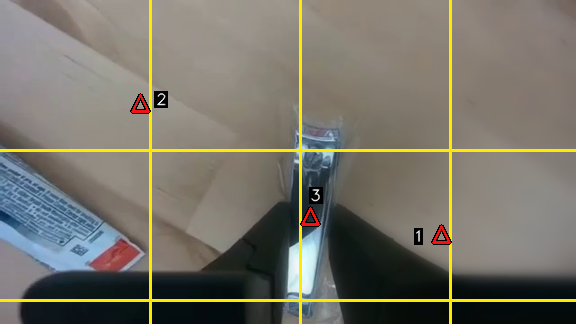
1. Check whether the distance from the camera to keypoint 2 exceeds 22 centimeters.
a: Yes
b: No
b
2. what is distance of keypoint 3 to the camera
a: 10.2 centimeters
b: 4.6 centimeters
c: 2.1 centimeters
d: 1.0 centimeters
a
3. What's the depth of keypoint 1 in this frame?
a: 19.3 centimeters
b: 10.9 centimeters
b
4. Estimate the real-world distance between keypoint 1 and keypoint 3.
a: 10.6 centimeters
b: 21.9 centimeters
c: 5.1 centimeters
c
